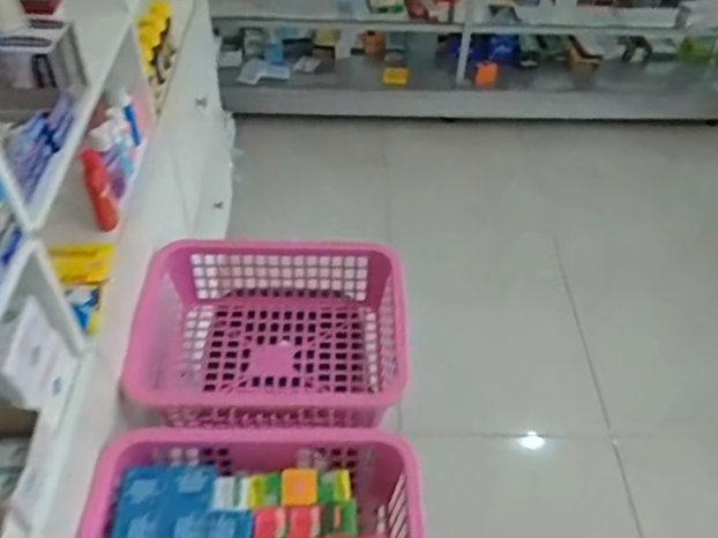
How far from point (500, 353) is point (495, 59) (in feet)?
3.437

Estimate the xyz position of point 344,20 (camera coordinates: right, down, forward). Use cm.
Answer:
(-4.9, -84.5, 226.4)

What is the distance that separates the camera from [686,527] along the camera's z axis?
162.4cm

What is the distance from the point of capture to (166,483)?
33.15 inches

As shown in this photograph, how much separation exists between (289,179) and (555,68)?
39.74 inches

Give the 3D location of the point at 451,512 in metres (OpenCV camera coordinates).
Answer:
(0.302, 0.791, 2.169)

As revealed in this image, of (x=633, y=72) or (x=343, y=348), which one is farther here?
(x=633, y=72)

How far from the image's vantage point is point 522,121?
2.234m

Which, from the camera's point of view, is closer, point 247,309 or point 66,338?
point 66,338

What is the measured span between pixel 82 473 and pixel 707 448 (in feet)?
4.629

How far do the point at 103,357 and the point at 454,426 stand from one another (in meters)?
1.706

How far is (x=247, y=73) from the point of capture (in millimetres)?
2305

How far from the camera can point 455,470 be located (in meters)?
2.101

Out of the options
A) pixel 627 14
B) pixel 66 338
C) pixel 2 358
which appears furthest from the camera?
pixel 627 14

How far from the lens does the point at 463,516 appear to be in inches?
84.87

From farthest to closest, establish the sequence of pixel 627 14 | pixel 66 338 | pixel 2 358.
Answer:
pixel 627 14, pixel 66 338, pixel 2 358

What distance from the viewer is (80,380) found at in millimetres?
845

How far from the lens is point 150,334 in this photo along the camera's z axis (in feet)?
3.455

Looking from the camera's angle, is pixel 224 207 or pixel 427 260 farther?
pixel 427 260

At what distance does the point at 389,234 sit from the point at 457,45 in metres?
0.710

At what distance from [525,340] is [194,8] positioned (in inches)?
56.59

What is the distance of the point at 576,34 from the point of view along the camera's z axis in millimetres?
2261

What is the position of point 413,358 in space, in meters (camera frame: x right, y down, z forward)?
(0.199, 0.324, 2.413)
